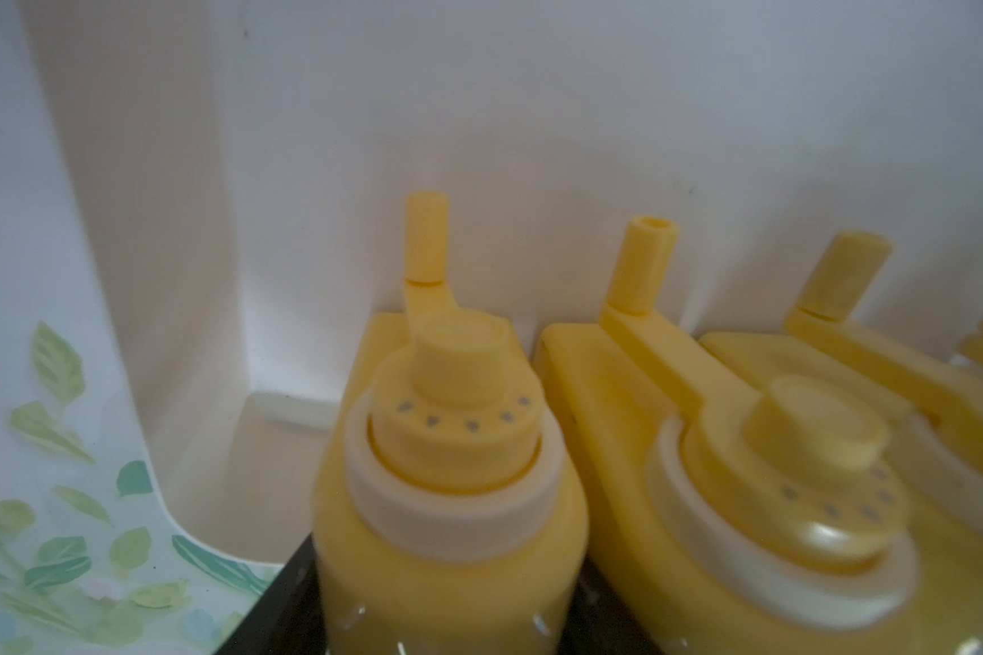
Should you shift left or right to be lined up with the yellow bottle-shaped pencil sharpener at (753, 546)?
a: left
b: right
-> b
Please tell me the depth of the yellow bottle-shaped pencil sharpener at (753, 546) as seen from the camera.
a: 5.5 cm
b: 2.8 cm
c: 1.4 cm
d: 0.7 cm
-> a
